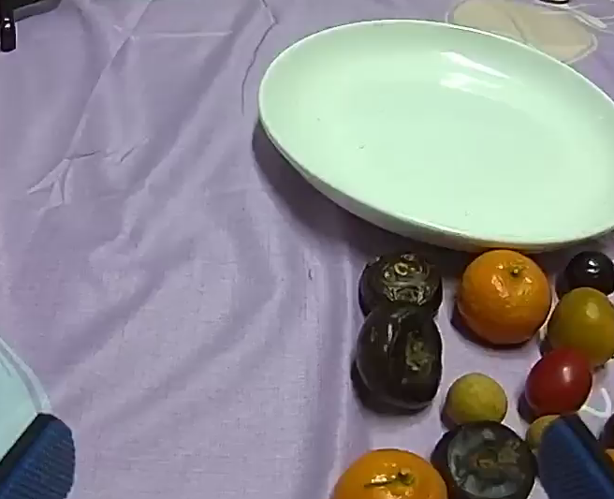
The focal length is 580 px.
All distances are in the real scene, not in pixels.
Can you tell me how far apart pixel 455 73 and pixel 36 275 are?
337mm

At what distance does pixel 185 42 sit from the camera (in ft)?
1.565

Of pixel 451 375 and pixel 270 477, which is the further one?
pixel 451 375

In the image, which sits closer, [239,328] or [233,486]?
[233,486]

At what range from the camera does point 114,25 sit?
49.8 centimetres

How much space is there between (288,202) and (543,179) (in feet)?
0.534

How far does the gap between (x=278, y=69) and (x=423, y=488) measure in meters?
0.284

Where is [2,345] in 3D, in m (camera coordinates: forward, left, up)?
(0.239, 0.142, -0.045)

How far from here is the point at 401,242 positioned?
30.4 centimetres

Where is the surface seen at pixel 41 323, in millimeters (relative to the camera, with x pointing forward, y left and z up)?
(253, 127, -35)

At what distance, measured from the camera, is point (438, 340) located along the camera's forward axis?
242 millimetres

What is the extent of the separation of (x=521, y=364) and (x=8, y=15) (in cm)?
55.3

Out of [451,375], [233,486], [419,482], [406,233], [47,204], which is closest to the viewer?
[419,482]

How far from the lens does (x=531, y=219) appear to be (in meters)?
0.315

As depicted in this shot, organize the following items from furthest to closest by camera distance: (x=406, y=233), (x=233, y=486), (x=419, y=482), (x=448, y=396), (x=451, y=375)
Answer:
(x=406, y=233) → (x=451, y=375) → (x=448, y=396) → (x=233, y=486) → (x=419, y=482)

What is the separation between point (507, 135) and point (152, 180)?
23.9 centimetres

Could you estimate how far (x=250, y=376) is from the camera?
0.241 metres

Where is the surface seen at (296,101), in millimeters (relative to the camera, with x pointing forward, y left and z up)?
(373, 7, 98)

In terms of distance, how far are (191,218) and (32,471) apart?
0.228 m

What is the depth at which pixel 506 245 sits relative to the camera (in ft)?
0.860

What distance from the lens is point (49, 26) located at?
1.706ft

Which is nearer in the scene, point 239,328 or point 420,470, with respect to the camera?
point 420,470

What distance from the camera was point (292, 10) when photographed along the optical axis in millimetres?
531
